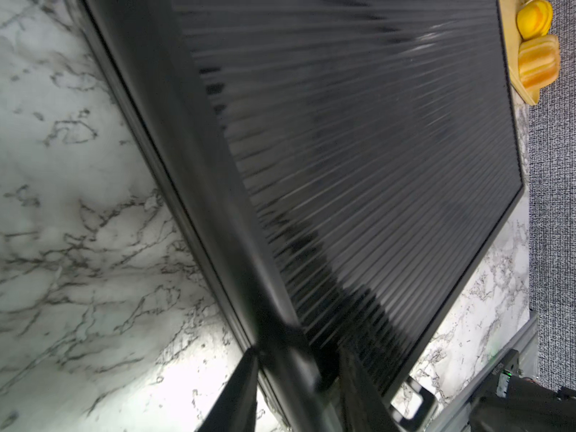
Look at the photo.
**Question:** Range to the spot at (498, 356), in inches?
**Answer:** I'd estimate 15.3 inches.

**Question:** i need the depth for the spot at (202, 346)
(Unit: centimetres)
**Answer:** That's 11.7 centimetres.

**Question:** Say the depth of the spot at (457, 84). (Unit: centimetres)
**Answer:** It's roughly 14.7 centimetres from the lens.

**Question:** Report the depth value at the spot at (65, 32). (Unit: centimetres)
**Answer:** 8.9 centimetres, roughly.

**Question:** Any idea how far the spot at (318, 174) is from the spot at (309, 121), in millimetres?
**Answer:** I'd say 17 millimetres.

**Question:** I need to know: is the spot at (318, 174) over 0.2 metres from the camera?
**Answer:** nope

